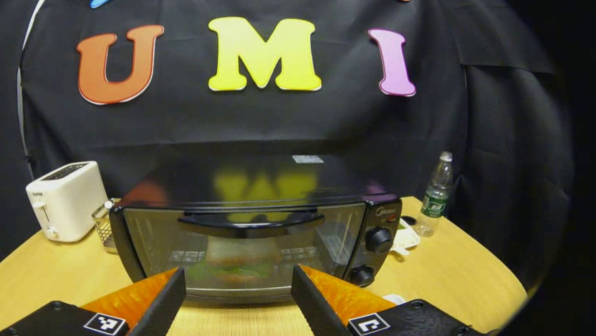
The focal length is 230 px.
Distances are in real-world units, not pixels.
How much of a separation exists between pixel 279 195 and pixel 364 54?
2.188 feet

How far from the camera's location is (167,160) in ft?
1.854

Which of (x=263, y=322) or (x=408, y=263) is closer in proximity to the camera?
(x=263, y=322)

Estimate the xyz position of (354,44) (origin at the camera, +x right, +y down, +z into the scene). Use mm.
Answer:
(217, -459, 648)

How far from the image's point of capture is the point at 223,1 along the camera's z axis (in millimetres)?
517

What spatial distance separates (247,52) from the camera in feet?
1.925

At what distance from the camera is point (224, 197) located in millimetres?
222

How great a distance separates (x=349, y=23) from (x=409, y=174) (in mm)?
633

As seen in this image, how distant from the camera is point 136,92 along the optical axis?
0.503 m

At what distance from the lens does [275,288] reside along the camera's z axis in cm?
25.3

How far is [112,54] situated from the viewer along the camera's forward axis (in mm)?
444

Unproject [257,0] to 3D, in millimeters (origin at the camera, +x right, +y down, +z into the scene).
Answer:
(-84, -623, 552)

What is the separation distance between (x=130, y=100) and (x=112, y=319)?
2.205ft

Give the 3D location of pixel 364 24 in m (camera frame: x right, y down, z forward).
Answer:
(0.273, -0.564, 0.636)

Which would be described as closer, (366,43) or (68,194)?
(68,194)

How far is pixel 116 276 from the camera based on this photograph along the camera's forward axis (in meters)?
0.248

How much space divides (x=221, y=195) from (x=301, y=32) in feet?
2.169

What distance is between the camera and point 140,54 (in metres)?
0.481

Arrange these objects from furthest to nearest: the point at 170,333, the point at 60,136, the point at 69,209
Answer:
1. the point at 60,136
2. the point at 69,209
3. the point at 170,333

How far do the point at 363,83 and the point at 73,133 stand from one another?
3.091ft

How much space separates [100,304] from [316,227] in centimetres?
20.2

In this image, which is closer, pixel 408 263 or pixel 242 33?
pixel 408 263

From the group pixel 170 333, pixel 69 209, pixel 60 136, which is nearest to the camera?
pixel 170 333
